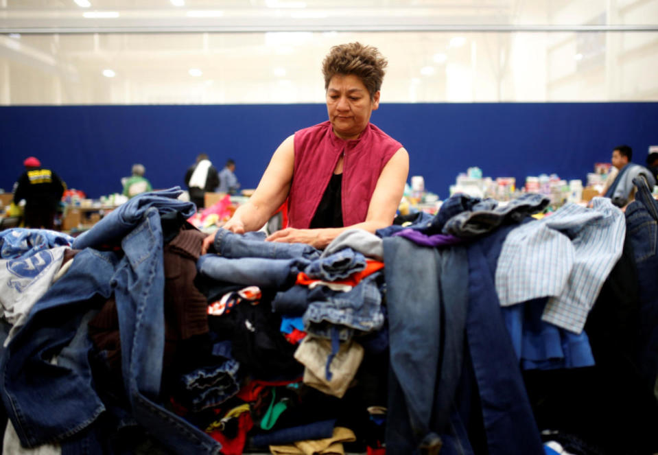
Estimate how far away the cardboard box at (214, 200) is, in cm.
622.3
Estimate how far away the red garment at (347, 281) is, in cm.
111.2
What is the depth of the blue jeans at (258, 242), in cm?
124.8
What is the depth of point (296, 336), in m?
1.065
